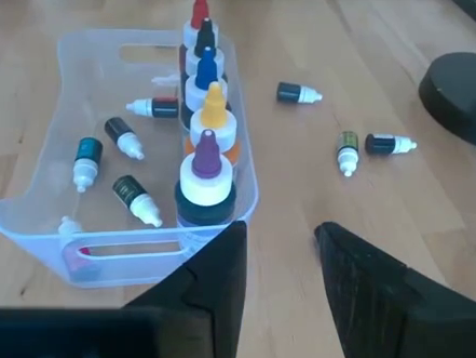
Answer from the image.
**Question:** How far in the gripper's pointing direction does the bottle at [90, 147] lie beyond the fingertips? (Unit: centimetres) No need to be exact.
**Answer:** 18

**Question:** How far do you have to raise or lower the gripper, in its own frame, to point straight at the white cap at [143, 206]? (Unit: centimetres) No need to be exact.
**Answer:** 5 down

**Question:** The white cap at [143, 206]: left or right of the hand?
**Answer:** left

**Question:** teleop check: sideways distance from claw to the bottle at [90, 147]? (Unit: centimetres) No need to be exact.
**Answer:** 14 left

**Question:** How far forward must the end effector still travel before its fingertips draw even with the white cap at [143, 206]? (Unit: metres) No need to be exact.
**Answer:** 0.14

